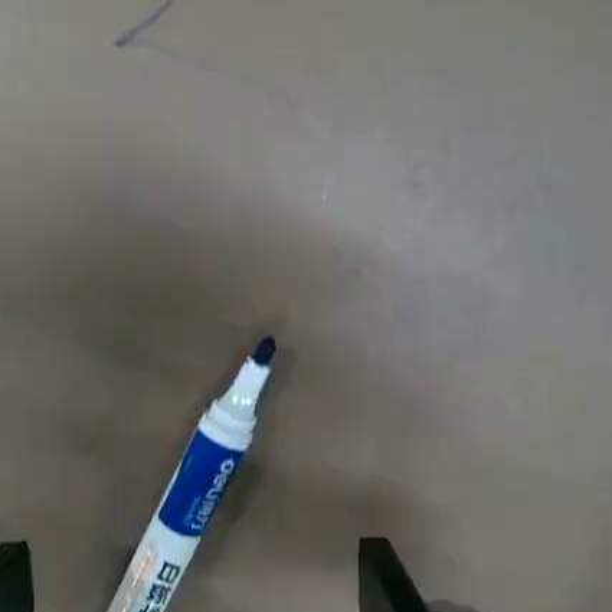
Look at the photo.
Input: If you want to line up with the thin blue stroke at column 128, row 36, is it a left or a right move?
Output: To line up with the thin blue stroke at column 128, row 36, the gripper must shift left.
Input: Estimate the sideways and vertical offset of the marker at column 210, row 460 from the gripper's line of sight.
Output: The lateral and vertical move bringing the gripper in line with the marker at column 210, row 460 is 0.1 in to the right and 1.0 in up.
Input: Quick one: in the hand's frame, is the thin blue stroke at column 128, row 36 up or down from the tool line, and how far?
Output: The gripper-frame vertical offset from the gripper line to the thin blue stroke at column 128, row 36 comes out to 5.4 in up.
Input: From the camera, how far is the marker at column 210, row 460?
Output: Along the camera's viewing axis, the marker at column 210, row 460 is 5.9 in out.
